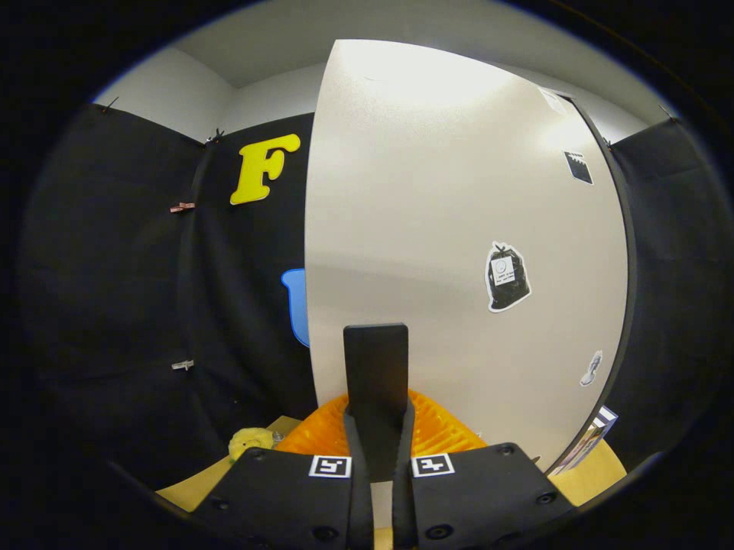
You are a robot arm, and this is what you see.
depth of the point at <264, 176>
859 mm
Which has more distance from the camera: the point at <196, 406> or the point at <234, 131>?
the point at <234, 131>
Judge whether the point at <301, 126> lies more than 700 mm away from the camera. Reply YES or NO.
YES
